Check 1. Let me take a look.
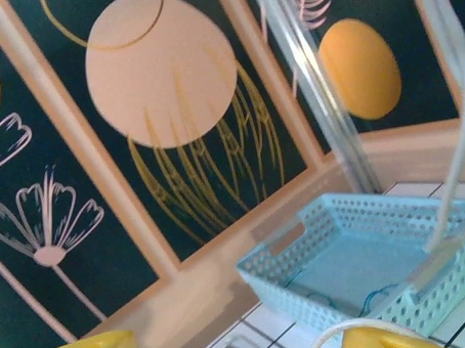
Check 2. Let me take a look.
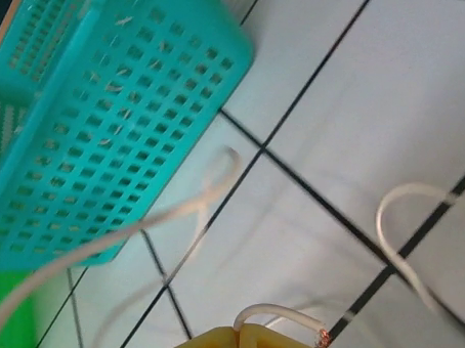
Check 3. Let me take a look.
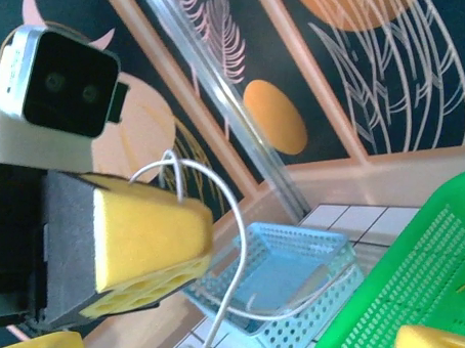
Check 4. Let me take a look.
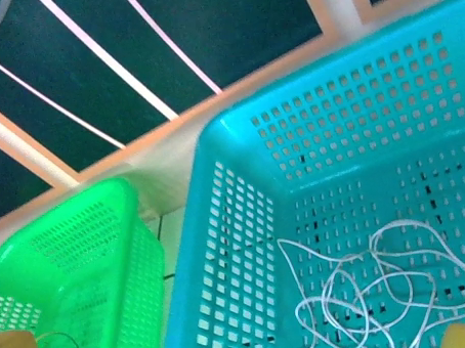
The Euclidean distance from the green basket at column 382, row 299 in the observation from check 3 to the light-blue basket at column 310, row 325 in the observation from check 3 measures 14.9 cm.
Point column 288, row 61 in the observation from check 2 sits 23.4 cm from the camera.
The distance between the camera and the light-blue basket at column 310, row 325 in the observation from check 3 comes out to 55.8 cm.
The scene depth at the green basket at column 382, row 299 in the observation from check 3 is 44.1 cm.
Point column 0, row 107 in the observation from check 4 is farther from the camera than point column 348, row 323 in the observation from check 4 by 11.1 cm.
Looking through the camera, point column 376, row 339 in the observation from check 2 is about 13.8 cm away.
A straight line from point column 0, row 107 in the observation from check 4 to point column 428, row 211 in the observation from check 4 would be 40.8 cm long.
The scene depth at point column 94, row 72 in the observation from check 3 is 19.2 cm.
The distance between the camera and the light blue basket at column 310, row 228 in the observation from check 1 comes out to 68.1 cm.
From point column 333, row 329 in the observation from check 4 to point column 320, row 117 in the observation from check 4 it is 18.0 cm.
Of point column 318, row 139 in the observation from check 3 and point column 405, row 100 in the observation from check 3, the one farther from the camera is point column 318, row 139 in the observation from check 3.
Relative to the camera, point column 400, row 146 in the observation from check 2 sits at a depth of 16.1 cm.
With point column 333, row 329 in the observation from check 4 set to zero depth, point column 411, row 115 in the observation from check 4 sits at 5.0 cm.
